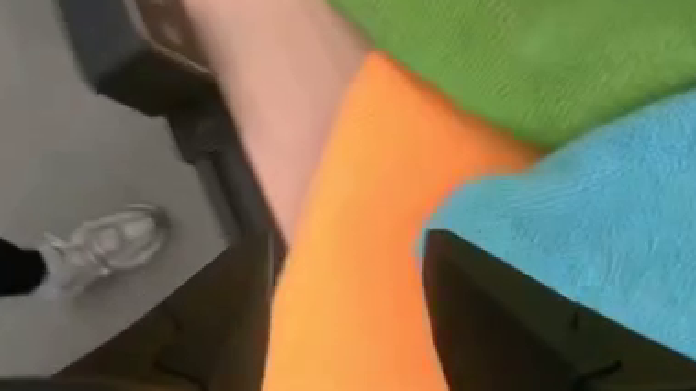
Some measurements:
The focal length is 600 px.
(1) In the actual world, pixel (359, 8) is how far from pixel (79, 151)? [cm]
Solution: 113.4 cm
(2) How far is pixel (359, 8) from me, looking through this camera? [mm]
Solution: 189 mm
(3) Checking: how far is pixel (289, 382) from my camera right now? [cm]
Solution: 19.2 cm
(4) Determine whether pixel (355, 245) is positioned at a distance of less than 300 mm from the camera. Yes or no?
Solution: Yes
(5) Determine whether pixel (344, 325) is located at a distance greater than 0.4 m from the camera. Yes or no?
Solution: No
